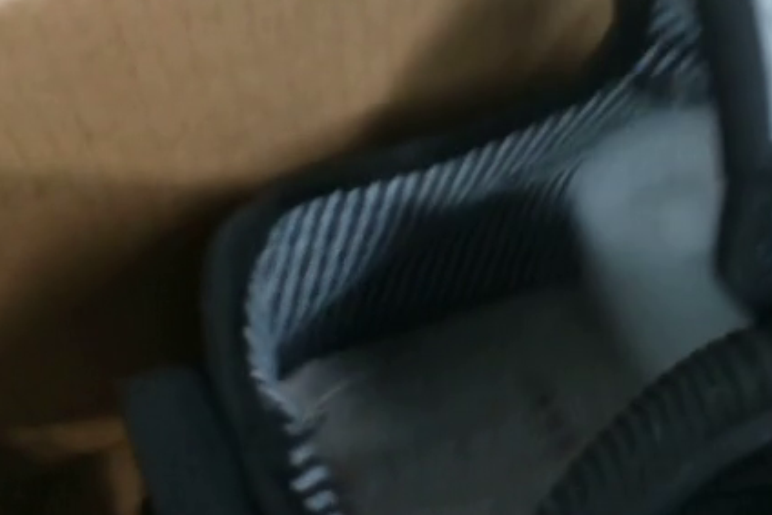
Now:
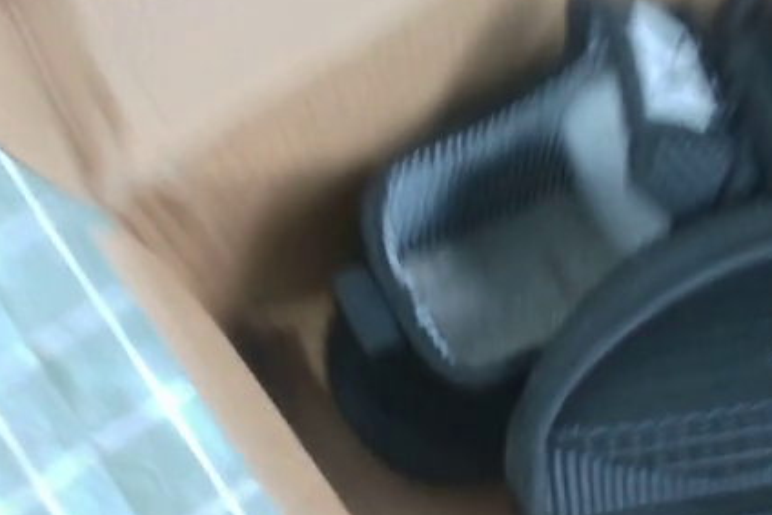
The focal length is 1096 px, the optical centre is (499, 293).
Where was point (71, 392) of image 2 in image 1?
out of view
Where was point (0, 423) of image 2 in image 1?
out of view
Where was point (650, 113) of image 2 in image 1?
out of view
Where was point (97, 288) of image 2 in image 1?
out of view
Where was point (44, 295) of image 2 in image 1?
out of view
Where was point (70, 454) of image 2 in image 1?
out of view
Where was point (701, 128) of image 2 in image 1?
out of view
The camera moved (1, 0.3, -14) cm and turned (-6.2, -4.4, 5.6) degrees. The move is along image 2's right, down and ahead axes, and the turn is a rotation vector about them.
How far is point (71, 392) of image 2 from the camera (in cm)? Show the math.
In image 1: out of view, so can't triangulate
Depth by eye ≈ 36.7 cm
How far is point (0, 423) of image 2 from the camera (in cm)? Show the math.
In image 1: out of view, so can't triangulate
Depth by eye ≈ 36.5 cm
